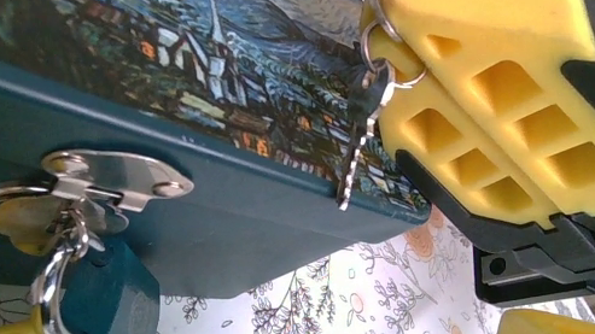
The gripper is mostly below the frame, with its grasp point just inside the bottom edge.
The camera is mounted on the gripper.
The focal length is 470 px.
lateral offset of the silvery latch at [105, 180] from the gripper fingers (centimeters)?
=> The lateral shift required before the jaws line up with the silvery latch at [105, 180] is 2.7 cm to the left.
Along the approach vector, what's the offset from the TCP to the painted box at [190, 4] (centimeters)?
=> The forward offset of the painted box at [190, 4] from the gripper's fingertips along the approach axis is 1.7 cm.
I need to line up with the small teal padlock at [115, 315]. How far sideways (centimeters)?
=> The lateral offset of the small teal padlock at [115, 315] from the gripper fingertips is 3.2 cm to the left.
vertical distance from gripper axis to the painted box at [190, 4] (end-effector frame) (centimeters)?
=> To line the gripper up with the painted box at [190, 4] in its own frame, it must move 6.1 cm up.
by how far is the silvery latch at [105, 180] above or below the gripper axis in the wrist cam image
[centimeters]
=> In the wrist camera image, the vertical offset of the silvery latch at [105, 180] from the gripper's pointing line is 3.9 cm up.
Find the distance between the small teal padlock at [115, 315] and the camera. [centimeters]
=> The distance from the camera to the small teal padlock at [115, 315] is 8.7 cm.
